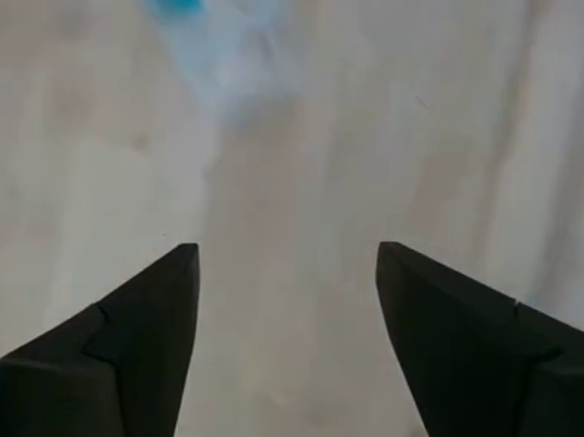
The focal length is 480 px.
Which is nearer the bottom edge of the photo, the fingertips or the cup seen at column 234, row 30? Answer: The fingertips are nearer the bottom of the photo than the cup seen at column 234, row 30.
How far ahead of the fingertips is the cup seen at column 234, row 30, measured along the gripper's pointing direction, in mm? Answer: About 242 mm.
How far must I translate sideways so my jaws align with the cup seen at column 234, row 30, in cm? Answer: Estimate: 1.5 cm to the left.
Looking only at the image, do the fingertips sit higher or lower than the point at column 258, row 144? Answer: The fingertips are lower in the image.
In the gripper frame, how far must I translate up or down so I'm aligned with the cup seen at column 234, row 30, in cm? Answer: Shift 3.7 cm up.
